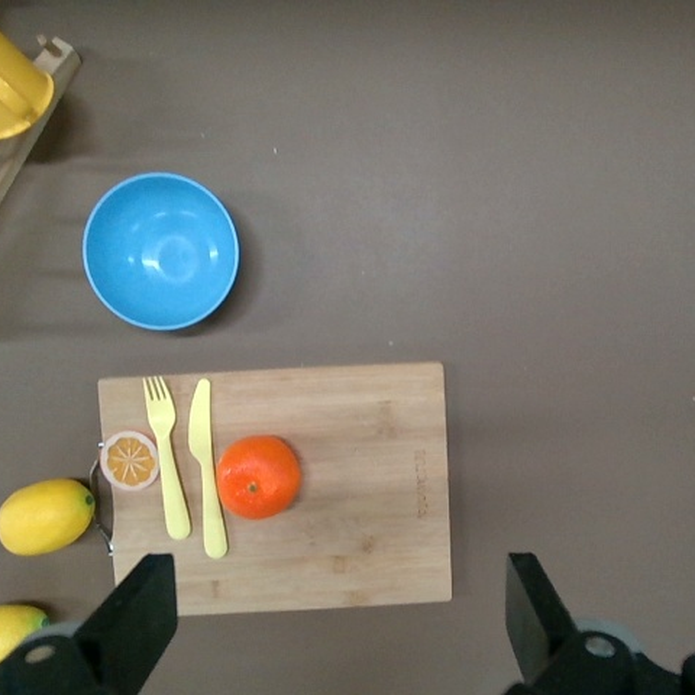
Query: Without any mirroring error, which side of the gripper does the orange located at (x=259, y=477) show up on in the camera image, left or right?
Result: left
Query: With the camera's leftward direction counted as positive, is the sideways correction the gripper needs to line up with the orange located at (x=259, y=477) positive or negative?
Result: positive
